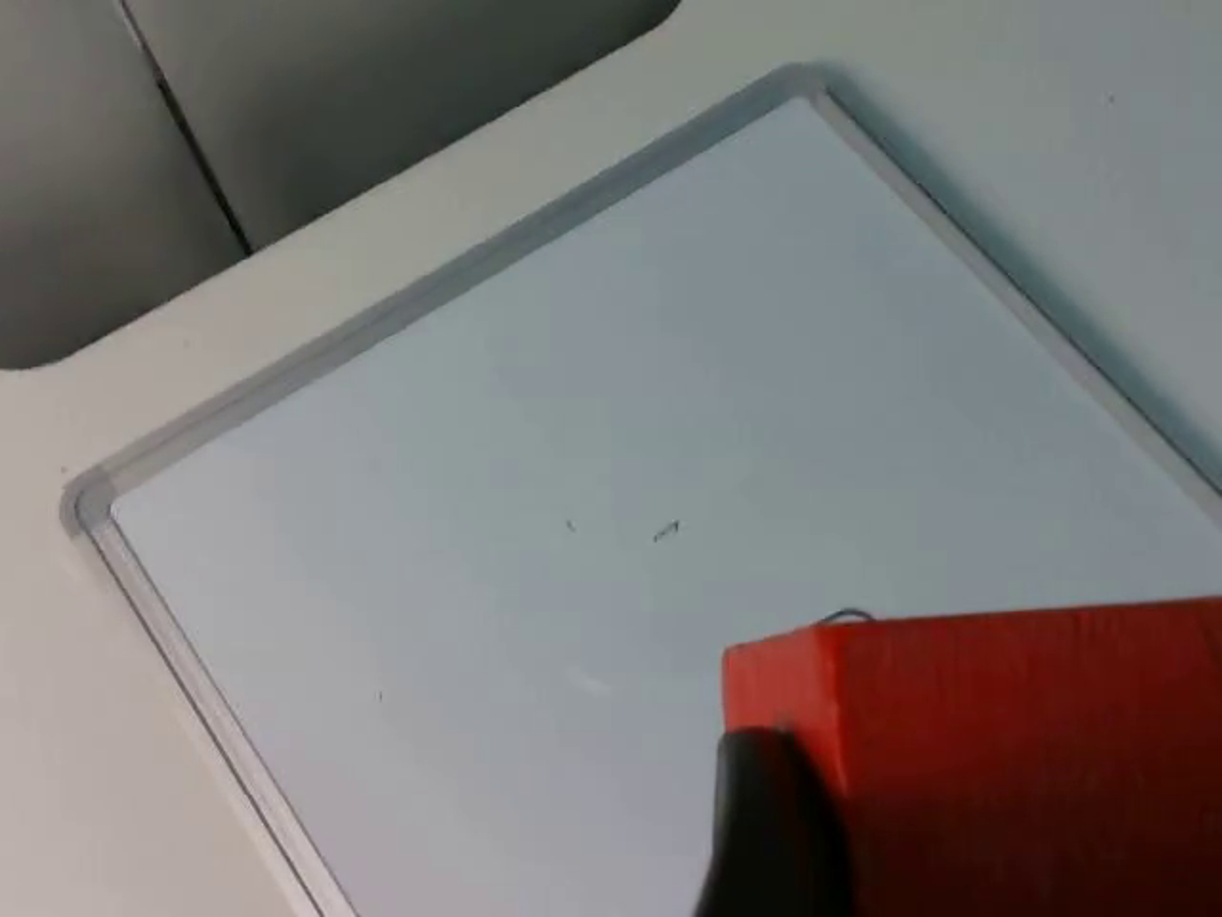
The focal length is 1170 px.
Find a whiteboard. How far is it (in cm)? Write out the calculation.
Location: (732, 400)
Endpoints: (245, 780), (1030, 307)
Size in pixels = sqrt((1030 - 245)**2 + (780 - 307)**2) = 916 px
Physical size ~ 38.2 cm
Distance from the camera = focal length * physical size / size in pixels = 1170 * 38.2 / 916 = 48.8 cm
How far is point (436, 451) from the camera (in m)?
0.493
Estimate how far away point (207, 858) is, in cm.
43.4
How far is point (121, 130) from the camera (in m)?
0.498
